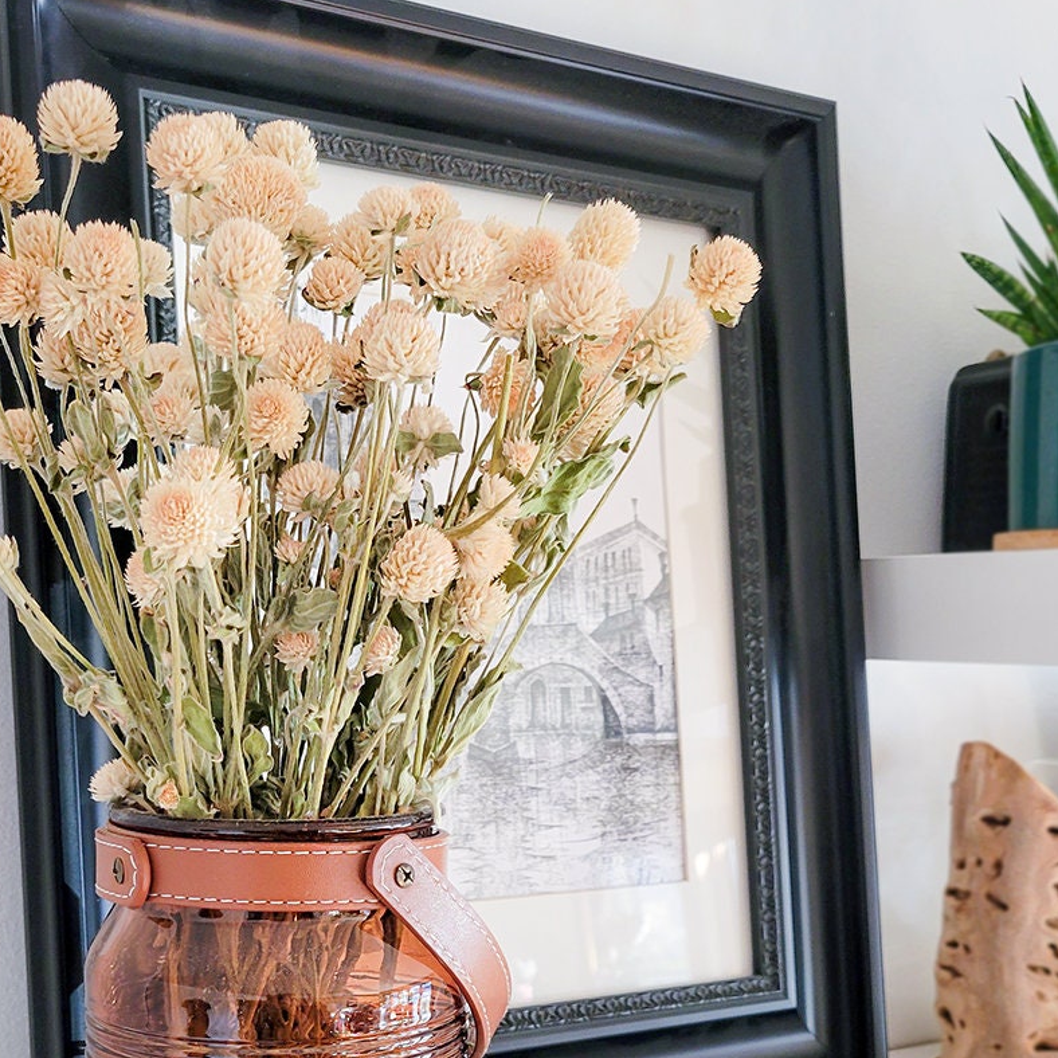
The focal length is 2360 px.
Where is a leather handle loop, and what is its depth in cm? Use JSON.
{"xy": [316, 889], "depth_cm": 67.5}
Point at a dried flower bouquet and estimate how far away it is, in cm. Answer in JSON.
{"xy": [282, 443], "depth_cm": 65.3}
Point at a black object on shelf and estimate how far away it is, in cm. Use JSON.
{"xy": [992, 449], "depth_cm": 104.0}
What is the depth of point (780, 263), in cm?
94.9
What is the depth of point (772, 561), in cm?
95.0
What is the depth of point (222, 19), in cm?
81.8
